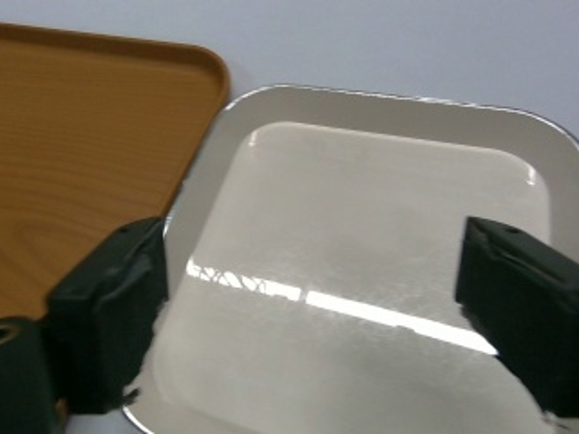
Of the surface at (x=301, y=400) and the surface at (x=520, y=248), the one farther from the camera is the surface at (x=301, y=400).
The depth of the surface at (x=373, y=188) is 7 in.
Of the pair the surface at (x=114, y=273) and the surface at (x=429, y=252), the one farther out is the surface at (x=429, y=252).
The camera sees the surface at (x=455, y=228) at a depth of 6 in.
